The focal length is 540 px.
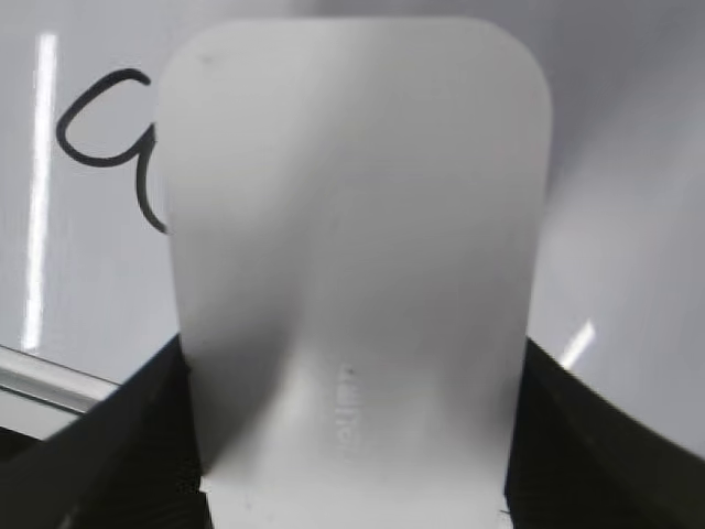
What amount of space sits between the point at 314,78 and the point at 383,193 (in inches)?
0.84

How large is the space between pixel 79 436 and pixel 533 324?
5.62 inches

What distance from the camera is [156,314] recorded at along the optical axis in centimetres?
19.8

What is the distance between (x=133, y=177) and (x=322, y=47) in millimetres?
114

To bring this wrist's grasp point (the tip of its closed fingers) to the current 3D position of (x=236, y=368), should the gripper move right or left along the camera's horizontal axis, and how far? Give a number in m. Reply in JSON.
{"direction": "left", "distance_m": 0.021}

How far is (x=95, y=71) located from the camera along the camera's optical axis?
6.43 inches

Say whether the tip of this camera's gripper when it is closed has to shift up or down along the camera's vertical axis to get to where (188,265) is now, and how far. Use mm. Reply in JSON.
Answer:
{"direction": "up", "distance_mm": 22}

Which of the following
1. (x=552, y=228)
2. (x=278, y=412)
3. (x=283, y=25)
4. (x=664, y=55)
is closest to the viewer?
(x=283, y=25)

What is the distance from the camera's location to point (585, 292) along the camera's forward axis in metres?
0.173

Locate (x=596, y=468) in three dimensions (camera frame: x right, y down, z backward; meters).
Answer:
(0.030, 0.028, -0.068)

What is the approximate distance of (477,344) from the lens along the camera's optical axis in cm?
9.8

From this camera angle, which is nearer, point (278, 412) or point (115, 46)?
point (278, 412)

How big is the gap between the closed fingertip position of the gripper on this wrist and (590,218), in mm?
89

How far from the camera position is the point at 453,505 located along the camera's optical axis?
110 millimetres

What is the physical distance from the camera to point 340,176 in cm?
8.9

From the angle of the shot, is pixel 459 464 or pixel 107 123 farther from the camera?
pixel 107 123

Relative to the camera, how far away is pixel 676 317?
0.566 feet

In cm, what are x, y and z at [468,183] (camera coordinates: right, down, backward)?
(1.9, -1.0, -8.9)

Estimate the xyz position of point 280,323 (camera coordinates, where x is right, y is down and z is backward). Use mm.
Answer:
(-14, 14, -98)

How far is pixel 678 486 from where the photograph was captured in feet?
0.210

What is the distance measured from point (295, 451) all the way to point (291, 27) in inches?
3.09

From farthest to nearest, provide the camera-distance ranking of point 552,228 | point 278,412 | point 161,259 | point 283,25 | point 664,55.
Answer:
point 161,259 > point 552,228 > point 664,55 > point 278,412 > point 283,25

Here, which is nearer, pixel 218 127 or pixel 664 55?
pixel 218 127

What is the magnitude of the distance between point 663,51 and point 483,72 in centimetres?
8.8

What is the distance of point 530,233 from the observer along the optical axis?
0.092 m

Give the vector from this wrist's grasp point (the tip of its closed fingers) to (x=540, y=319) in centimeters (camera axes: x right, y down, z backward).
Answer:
(6.2, -0.1, -5.8)

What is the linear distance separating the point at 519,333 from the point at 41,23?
0.158 meters
